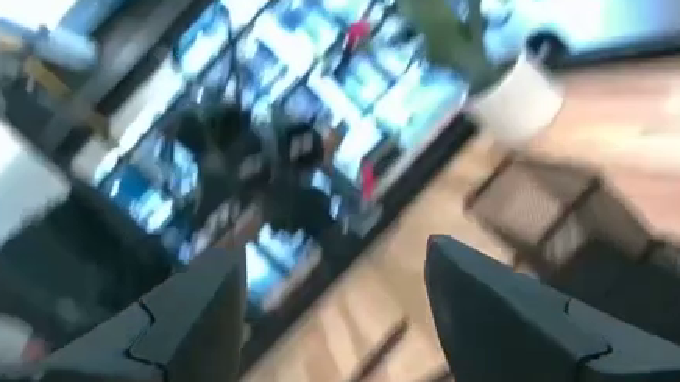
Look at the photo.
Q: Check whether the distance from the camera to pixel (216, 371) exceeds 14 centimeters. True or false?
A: False.
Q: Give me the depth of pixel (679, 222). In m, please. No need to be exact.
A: 0.36 meters.
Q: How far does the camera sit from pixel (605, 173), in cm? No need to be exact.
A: 45 centimeters.
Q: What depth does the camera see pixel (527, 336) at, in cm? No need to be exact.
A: 8 centimeters.
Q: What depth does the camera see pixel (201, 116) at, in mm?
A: 563 millimeters.
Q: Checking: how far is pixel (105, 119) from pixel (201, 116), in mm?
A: 2717 millimeters.
